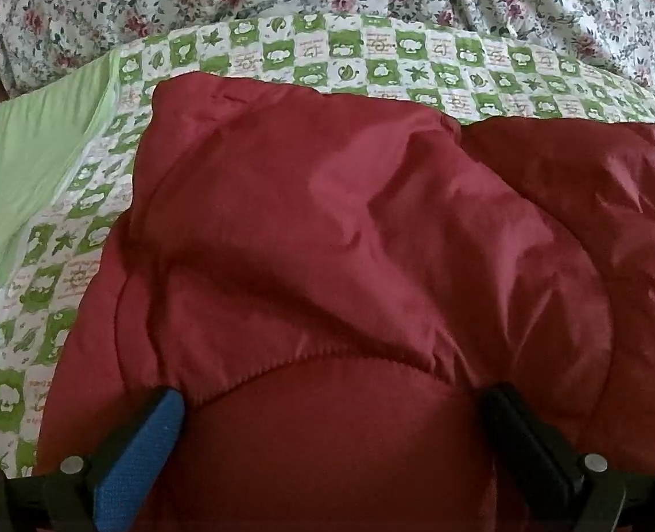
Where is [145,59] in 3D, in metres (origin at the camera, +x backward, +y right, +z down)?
(-0.367, -0.241, -0.276)

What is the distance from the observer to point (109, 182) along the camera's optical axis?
28.7 cm

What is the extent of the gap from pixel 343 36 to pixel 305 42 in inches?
1.81

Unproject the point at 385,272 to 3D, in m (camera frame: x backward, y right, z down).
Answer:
(-0.106, 0.017, 0.002)

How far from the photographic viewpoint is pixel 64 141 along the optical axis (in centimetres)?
35.2

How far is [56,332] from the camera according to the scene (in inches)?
7.35

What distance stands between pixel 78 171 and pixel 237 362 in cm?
34.8

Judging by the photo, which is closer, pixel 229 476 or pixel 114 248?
pixel 229 476

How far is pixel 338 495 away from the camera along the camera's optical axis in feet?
0.260

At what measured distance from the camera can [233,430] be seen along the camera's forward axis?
3.53 inches

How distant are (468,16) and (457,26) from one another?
2.2 centimetres

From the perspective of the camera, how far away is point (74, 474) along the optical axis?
0.177ft

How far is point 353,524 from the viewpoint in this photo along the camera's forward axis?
0.249ft

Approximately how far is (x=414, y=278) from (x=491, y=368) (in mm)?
38

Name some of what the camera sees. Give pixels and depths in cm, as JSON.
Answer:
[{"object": "dark red padded garment", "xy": [352, 255], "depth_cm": 10.4}]

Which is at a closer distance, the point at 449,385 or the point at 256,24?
the point at 449,385

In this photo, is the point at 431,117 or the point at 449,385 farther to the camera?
the point at 431,117

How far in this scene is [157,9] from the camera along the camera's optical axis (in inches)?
13.40
